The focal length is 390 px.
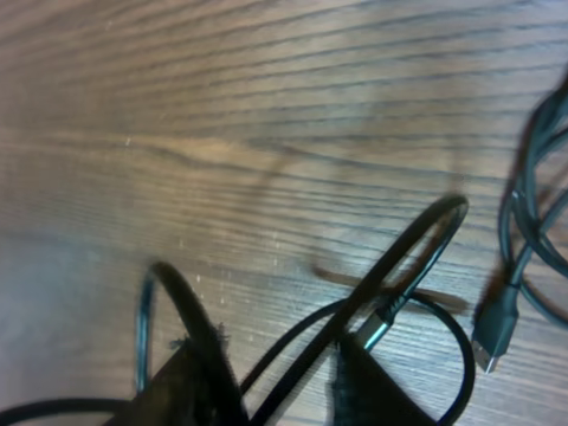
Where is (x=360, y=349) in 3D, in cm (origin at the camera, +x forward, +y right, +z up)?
(8.0, 1.6, -2.8)

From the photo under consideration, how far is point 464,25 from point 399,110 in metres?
0.04

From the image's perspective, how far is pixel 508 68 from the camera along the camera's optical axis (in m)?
0.14

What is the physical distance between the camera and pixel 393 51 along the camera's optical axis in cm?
15.1

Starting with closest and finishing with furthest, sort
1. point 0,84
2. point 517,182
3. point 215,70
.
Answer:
point 517,182 → point 215,70 → point 0,84

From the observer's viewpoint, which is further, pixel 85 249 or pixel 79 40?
pixel 85 249

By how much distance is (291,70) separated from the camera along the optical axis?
167 millimetres

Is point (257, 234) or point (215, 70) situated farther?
point (257, 234)

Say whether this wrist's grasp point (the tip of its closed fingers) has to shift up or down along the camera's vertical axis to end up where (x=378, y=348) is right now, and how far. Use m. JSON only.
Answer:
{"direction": "down", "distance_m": 0.037}

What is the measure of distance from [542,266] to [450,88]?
0.09m

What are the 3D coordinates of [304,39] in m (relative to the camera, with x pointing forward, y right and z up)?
(0.160, 0.009, 0.073)

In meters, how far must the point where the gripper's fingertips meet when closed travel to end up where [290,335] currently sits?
0.13

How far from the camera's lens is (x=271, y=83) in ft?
0.56

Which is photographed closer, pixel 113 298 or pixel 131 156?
pixel 131 156

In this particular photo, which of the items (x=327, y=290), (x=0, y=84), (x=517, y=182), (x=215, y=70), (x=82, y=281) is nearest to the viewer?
(x=517, y=182)

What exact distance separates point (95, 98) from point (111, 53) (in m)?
0.03

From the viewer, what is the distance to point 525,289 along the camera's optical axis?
0.541 ft

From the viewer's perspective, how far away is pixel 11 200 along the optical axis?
26.2cm

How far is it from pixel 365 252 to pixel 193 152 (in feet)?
0.33

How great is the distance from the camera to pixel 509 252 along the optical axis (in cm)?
16.2

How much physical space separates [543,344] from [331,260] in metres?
0.10

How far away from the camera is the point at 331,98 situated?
0.17 metres

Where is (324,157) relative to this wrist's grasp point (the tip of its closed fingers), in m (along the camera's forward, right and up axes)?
(0.081, 0.019, 0.059)

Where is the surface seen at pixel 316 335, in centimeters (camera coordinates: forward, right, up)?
(21.3, 1.8, -6.8)

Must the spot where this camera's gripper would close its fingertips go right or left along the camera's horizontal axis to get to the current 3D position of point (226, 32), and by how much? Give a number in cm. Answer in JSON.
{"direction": "left", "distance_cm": 2.5}

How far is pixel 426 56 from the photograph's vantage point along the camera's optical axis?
147 mm

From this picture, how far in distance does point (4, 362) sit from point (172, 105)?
1.041 ft
